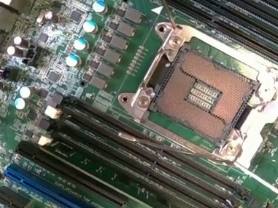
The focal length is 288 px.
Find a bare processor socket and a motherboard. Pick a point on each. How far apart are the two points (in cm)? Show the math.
Bare processor socket: pixel (207, 94), depth ≈ 20.3 cm
Motherboard: pixel (68, 41), depth ≈ 20.8 cm
Gap in the image plane ≈ 10.7 cm
Depth gap = 20.8 - 20.3 = 0.5 cm
Distance = sqrt(gap in the image plane^2 + depth gap^2) = sqrt(10.7^2 + 0.5^2) = 10.7 cm
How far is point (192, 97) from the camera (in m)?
0.204
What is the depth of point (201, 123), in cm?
20.4
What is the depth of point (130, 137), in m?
0.208
